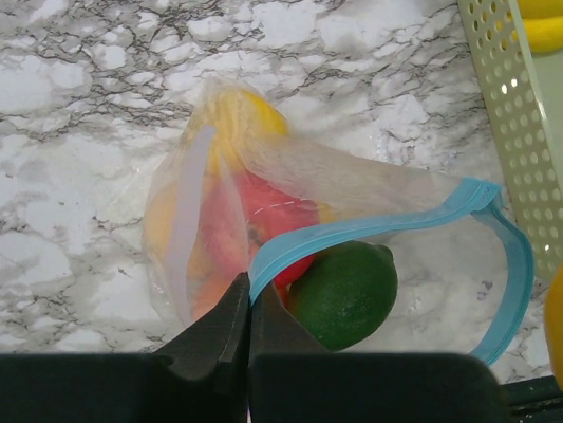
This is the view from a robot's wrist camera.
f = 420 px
Query: From the camera, how far is the green fruit at <345, 294> (meters)? Round it.
Result: 0.25 meters
Query: Range to the basket at <506, 129> (meters)? Round it.
Result: 0.35 meters
Query: Camera distance of the spot at pixel <152, 201> (meters)? Round it.
Result: 0.36 meters
Query: Compute the depth of the spot at pixel <37, 271> in camera coordinates. (Unit: meters) Round it.
Result: 0.37 meters
Query: How far does the spot at pixel <83, 288> lie from the point of view of this shot (meters)? Round it.
Result: 0.37 meters
Query: What's the depth of the spot at pixel <505, 36> in this frame (meters)? Round it.
Result: 0.31 meters
Query: Depth to the spot at pixel <148, 336>, please. (Unit: meters) Round it.
Result: 0.37 meters
